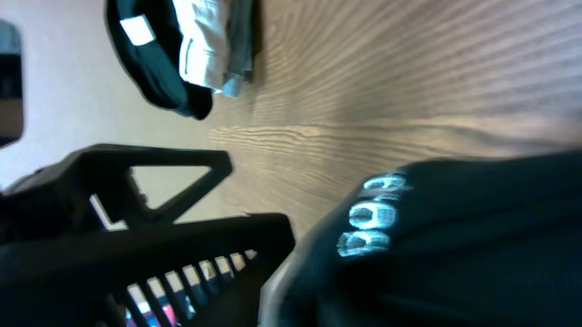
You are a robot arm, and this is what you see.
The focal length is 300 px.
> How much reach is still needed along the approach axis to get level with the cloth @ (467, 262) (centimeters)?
4.6 cm
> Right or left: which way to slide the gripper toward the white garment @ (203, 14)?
left
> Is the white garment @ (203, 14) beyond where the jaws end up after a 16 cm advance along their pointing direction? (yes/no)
yes
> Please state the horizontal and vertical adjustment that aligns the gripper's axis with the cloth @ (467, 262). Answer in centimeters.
right 9.3 cm; down 3.9 cm
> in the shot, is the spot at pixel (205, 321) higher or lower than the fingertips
lower
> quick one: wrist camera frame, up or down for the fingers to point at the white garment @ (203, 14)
up
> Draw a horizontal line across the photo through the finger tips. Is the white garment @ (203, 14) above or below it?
above
